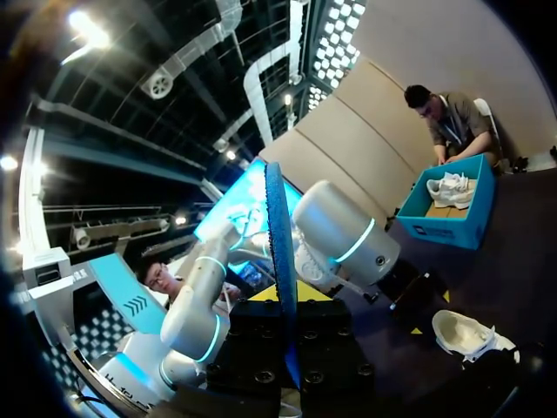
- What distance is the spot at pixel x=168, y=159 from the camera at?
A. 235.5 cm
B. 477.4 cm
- B
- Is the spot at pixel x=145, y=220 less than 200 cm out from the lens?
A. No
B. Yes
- A
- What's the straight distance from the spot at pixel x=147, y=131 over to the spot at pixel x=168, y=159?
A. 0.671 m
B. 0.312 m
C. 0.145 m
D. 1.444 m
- D
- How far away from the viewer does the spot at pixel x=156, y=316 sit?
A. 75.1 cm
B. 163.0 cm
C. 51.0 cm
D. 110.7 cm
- B
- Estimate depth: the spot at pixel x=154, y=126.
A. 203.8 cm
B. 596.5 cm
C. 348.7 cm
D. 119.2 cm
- C
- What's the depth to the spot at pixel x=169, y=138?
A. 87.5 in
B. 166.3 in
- B
